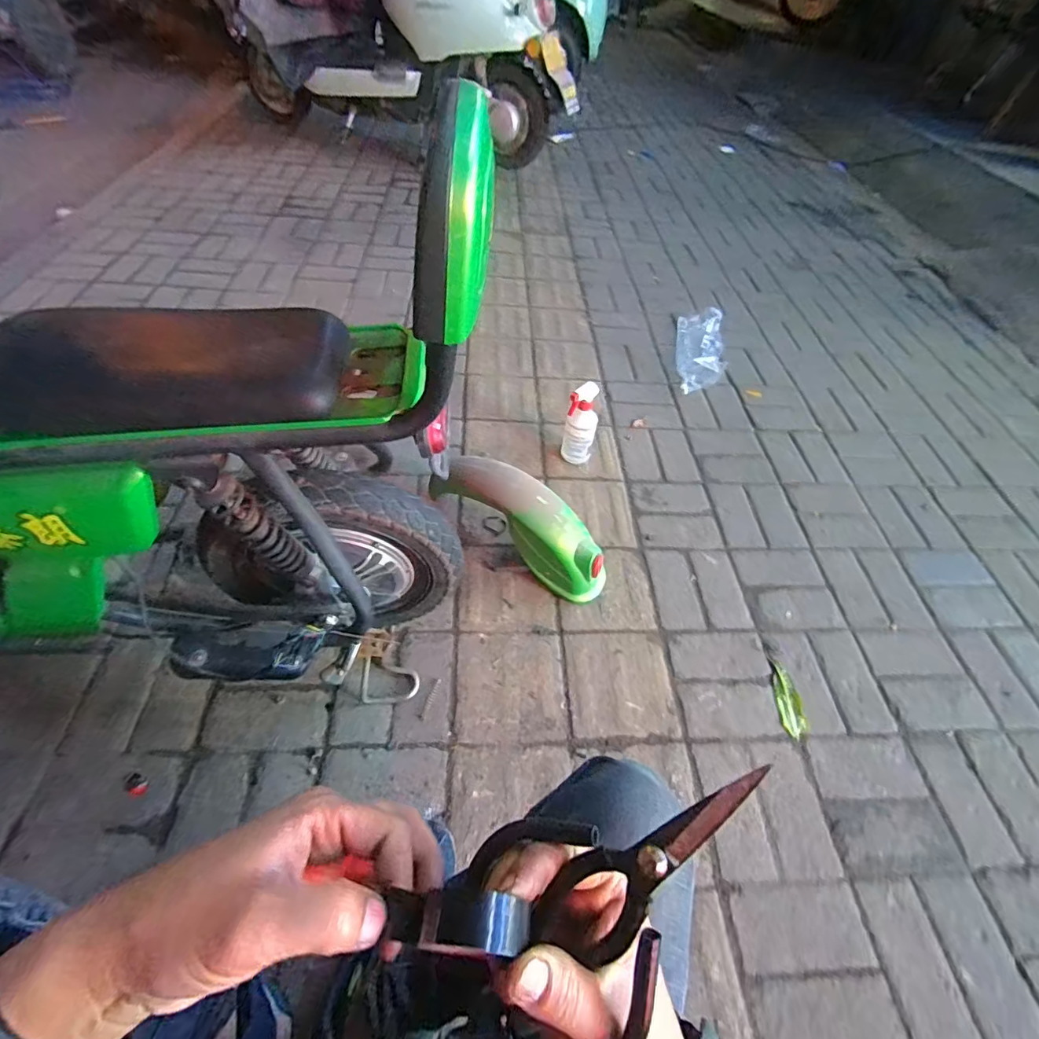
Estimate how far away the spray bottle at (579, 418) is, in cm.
112.4
